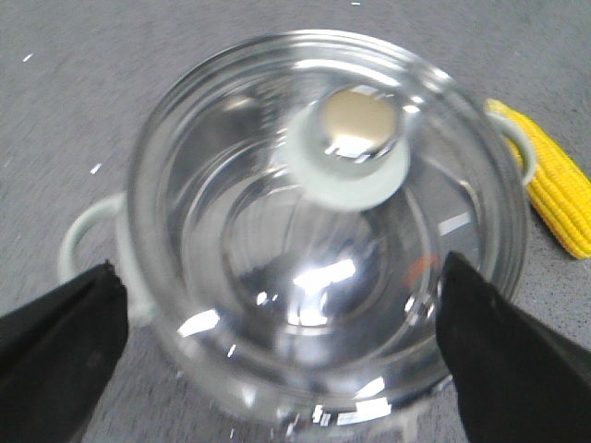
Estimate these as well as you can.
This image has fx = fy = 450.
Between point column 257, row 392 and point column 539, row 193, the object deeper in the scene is point column 539, row 193.
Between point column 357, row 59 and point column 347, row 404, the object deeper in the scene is point column 357, row 59.
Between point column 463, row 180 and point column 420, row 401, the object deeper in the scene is point column 463, row 180.
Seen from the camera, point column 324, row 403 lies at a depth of 22.0 centimetres.
